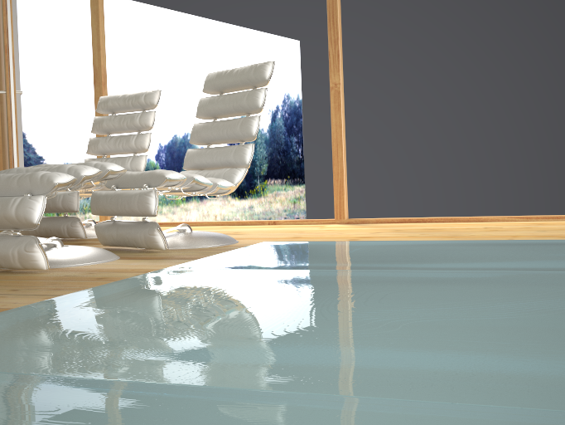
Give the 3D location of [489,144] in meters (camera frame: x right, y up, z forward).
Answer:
(1.32, 0.44, 4.69)

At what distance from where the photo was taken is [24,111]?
820 inches

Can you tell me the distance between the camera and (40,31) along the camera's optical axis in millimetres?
21264

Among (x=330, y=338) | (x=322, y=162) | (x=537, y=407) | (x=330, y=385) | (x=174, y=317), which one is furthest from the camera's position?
(x=322, y=162)

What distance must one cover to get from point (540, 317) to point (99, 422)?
104 centimetres

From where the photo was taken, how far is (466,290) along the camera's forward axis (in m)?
2.05

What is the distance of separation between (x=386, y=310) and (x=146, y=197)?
6.15 feet

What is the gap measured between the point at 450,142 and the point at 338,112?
0.77m

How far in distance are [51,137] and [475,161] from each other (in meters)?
18.8

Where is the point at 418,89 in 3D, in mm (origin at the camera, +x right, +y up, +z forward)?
(895, 809, 4816)

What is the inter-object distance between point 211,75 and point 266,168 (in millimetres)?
1104

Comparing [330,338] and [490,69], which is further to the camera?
[490,69]

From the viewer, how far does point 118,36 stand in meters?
5.55

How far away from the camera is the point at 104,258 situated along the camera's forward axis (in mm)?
3165

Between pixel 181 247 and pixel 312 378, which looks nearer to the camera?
pixel 312 378

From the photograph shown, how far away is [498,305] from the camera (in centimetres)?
181

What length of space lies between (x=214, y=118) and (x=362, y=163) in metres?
1.22

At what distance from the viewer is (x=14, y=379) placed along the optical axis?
128 centimetres

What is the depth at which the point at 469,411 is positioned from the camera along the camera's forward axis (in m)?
1.03

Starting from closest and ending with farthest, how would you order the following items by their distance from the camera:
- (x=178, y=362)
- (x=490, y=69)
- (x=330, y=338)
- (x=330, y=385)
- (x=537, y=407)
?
(x=537, y=407)
(x=330, y=385)
(x=178, y=362)
(x=330, y=338)
(x=490, y=69)

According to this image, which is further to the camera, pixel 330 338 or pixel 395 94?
pixel 395 94

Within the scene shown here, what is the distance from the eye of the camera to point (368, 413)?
1036mm

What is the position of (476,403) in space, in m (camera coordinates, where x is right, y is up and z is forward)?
(0.28, -0.27, 1.07)
